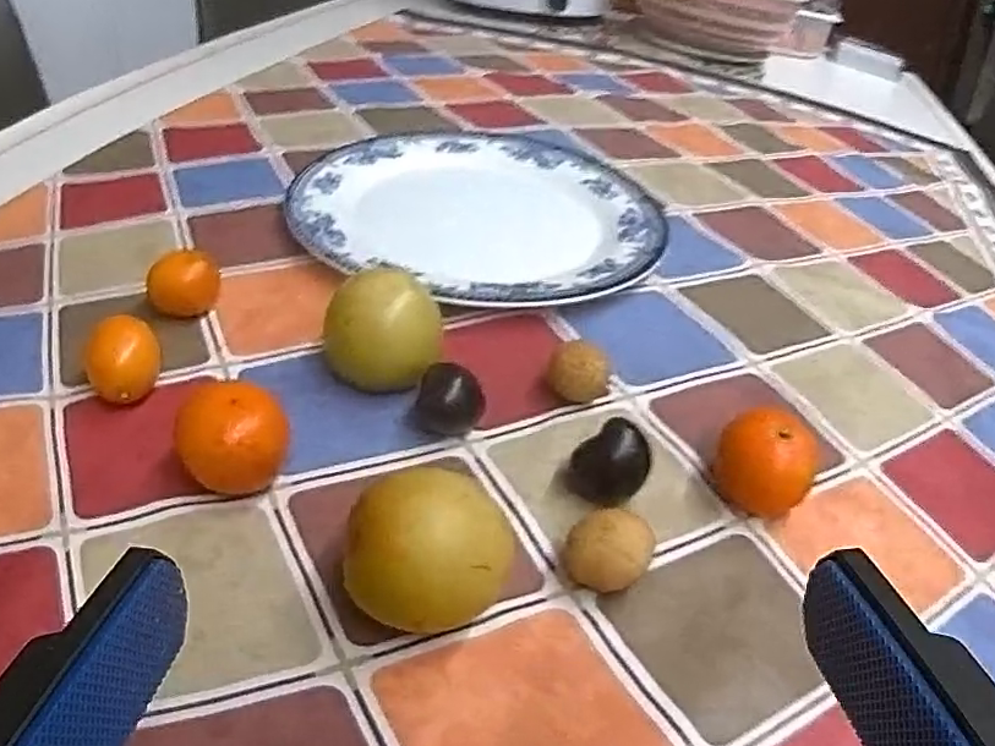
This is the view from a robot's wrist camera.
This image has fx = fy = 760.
Between the dark fruit at (608, 467) and the green fruit at (432, 544), which one is actually smaller? dark fruit
If the dark fruit at (608, 467) had to go to where the plate at (499, 219) is, what would the move be in the camera's left/right, up/down and forward/back directions? Give it in millimeters. Use signs: + is right and down and forward. (-36, -112, 179)
left or right: which way does the green fruit at (432, 544) go to reach the dark fruit at (608, 467)? right
Imagine the robot picked up the green fruit at (432, 544) and placed it at the plate at (499, 219). Would it have moved the object closer to the camera or farther from the camera? farther
Looking from the green fruit at (432, 544) in the image, is the plate at (499, 219) up or down? up
